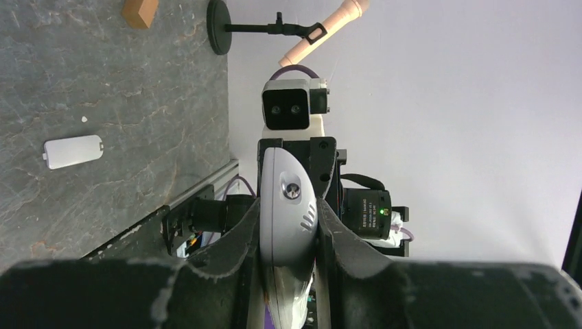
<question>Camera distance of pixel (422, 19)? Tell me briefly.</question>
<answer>71.8 cm or so.</answer>
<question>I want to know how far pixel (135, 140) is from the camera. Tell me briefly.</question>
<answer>The depth is 40.4 cm.</answer>
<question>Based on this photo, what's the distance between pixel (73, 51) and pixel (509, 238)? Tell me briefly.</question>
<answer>The distance is about 102.4 cm.</answer>
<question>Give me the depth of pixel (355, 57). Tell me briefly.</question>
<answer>75.6 cm or so.</answer>
